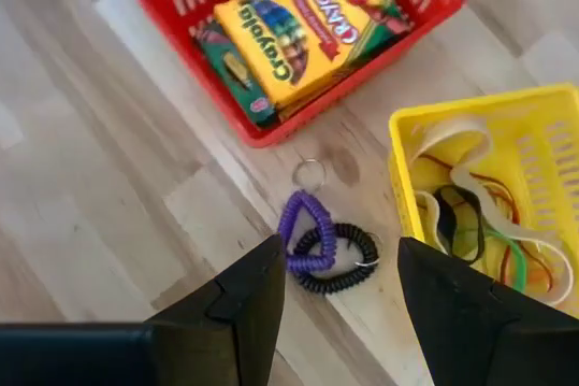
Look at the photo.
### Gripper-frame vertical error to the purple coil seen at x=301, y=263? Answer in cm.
Go 5.4 centimetres down.

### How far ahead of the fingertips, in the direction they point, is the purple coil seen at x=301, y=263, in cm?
Around 8.6 centimetres to go.

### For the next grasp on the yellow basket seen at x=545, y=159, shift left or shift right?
Confirmed: right.

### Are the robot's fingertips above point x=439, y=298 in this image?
Yes.

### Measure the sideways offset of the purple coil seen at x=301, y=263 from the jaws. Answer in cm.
Estimate: 2.0 centimetres left.

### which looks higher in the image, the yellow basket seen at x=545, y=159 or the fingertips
The yellow basket seen at x=545, y=159 is higher in the image.

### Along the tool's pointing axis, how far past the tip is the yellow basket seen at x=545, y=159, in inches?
Estimated 4.6 inches.

